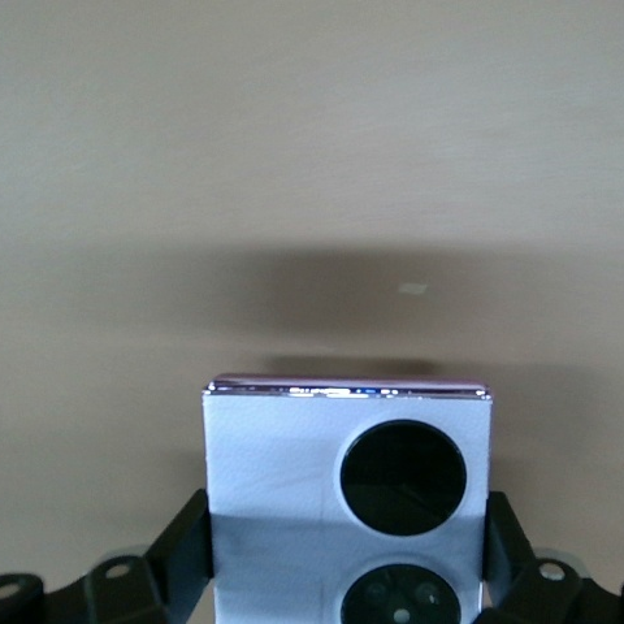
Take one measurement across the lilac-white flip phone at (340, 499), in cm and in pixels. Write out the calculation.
True size ≈ 7.2 cm
Endpoints: (209, 499), (485, 499)
Size in the image = 485 - 209 = 276 px
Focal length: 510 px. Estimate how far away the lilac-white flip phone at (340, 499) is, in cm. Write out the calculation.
Distance = focal length * true size / size in the image = 510 * 7.2 / 276 = 13.3 cm
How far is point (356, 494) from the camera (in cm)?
12.9
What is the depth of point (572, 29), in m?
0.16
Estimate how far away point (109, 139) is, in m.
0.17
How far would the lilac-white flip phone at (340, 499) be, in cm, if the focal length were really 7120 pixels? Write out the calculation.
Distance = focal length * true size / size in the image = 7120 * 7.2 / 276 = 185.7 cm
